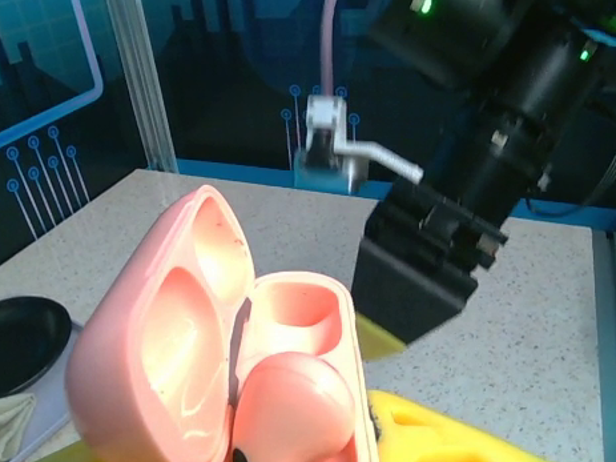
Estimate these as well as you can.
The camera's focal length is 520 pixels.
- depth of point (464, 232): 0.262 m
- more distant of point (210, 314) / point (56, 164): point (56, 164)
- the open salmon-pink charging case at (248, 448) to point (462, 164) straight line: 0.225 m
- measured distance point (210, 314) to point (221, 29): 0.766 m
- direct distance point (56, 164)–point (522, 65): 0.672 m
